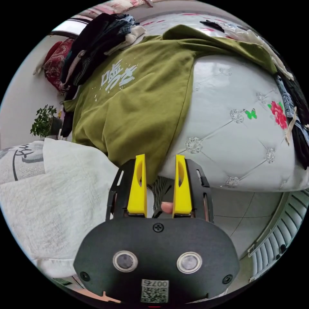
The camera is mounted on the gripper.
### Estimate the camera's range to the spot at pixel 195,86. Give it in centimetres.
It's roughly 21 centimetres from the lens.

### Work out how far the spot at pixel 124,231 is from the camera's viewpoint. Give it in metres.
0.04 metres or so.

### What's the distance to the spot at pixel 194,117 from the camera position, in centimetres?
Depth: 21 centimetres.

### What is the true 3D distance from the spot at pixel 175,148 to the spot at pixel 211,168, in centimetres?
About 11 centimetres apart.

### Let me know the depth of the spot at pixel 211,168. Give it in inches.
The spot at pixel 211,168 sits about 8 inches away.

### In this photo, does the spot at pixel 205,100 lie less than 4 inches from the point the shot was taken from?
No

